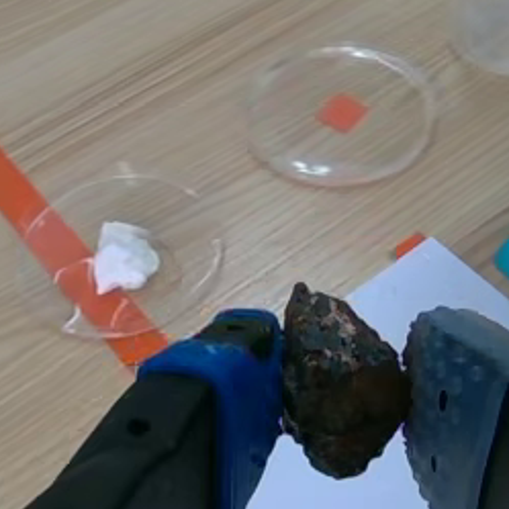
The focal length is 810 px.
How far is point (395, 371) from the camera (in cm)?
13.4
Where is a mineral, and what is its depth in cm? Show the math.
Position in the image: (340, 379)
Opposite edges: (283, 381), (407, 381)
Span in the image = 407 - 283 = 124 px
True span ~ 2.1 cm
Depth = focal length * true span / span in the image = 810 * 2.1 / 124 = 13.7 cm
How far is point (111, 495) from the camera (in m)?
0.087
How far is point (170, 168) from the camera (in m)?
0.377
